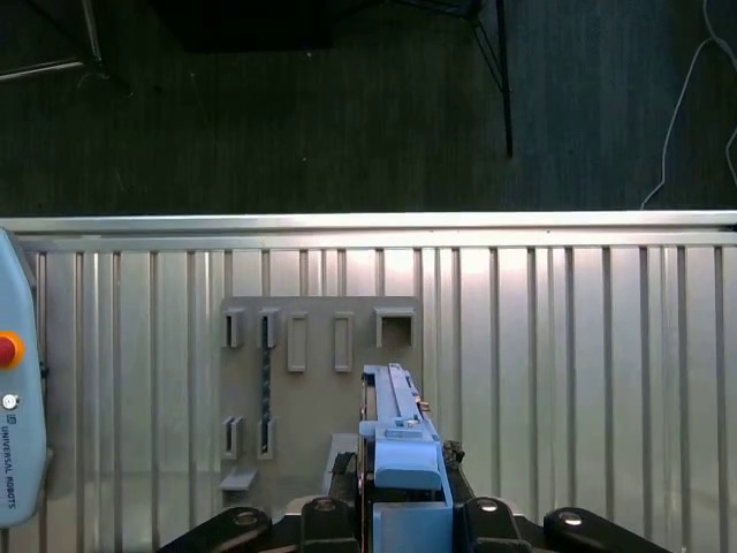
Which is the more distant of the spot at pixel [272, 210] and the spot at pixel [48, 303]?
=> the spot at pixel [272, 210]
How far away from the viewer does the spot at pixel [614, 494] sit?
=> approx. 47.3 cm
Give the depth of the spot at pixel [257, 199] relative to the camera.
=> approx. 129.6 cm
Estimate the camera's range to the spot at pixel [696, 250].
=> approx. 47.4 cm
